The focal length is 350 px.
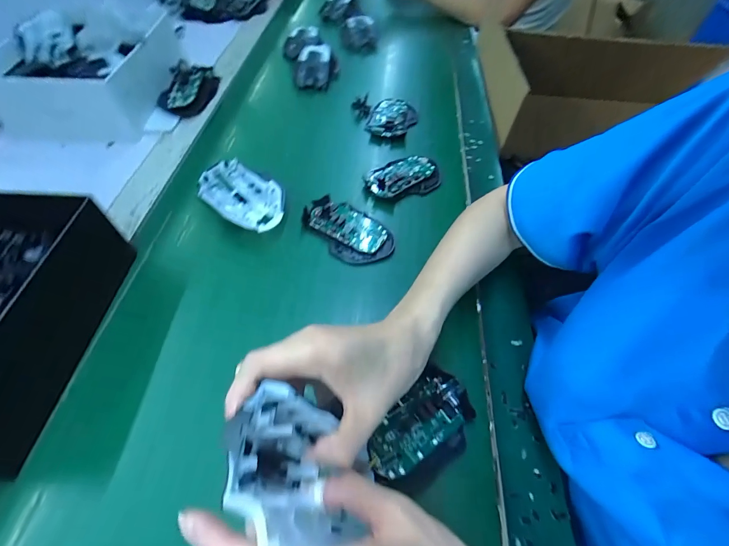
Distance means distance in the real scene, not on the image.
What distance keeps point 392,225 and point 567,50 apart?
0.61m

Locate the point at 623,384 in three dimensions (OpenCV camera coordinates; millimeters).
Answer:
(164, 71, 220)

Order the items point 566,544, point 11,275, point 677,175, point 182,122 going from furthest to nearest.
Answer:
1. point 182,122
2. point 11,275
3. point 566,544
4. point 677,175

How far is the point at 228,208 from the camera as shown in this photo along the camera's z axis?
1.428 ft

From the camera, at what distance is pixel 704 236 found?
0.621ft

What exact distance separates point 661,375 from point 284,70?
68.0cm

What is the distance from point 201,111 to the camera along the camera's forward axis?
0.57 metres

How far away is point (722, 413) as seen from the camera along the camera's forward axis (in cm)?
17.7

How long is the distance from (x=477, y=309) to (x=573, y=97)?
0.76 meters

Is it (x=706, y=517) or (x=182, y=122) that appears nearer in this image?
(x=706, y=517)

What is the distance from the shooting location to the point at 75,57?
1.757 ft

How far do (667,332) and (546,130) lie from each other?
885mm

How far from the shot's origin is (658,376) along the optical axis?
0.20 meters

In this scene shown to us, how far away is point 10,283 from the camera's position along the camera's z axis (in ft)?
1.13

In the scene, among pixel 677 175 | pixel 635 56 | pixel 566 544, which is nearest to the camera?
pixel 677 175

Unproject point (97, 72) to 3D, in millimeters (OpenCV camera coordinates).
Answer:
(-392, -294, 511)

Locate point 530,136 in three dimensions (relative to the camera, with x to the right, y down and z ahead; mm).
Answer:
(443, -364, 930)

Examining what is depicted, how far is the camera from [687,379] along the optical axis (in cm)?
19.1

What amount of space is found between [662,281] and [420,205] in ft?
0.96

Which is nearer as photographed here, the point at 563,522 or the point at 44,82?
the point at 563,522

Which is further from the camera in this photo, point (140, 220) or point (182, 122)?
point (182, 122)

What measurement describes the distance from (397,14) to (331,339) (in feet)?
3.14

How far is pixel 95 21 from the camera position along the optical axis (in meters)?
0.55
